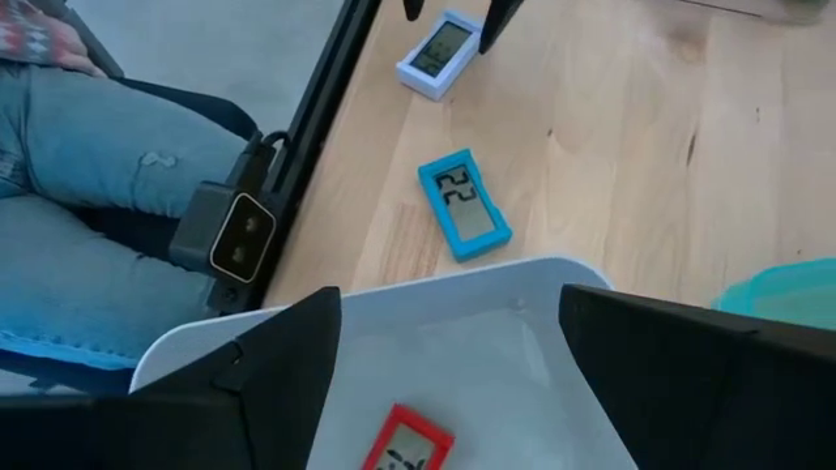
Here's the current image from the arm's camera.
What's the range from the camera to the tray at pixel [524, 313]?
=> Around 9.4 inches
What's the range from the camera to the red rectangle at pixel [406, 443]?
=> Around 8.4 inches
Should the gripper go up or down in the onboard camera view so it's aimed squarely at the red rectangle at pixel [406, 443]?
=> Down
